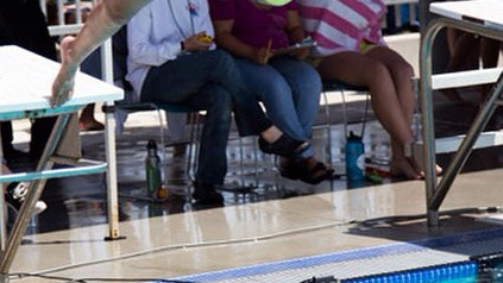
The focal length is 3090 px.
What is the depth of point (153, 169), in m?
15.75
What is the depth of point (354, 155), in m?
16.36
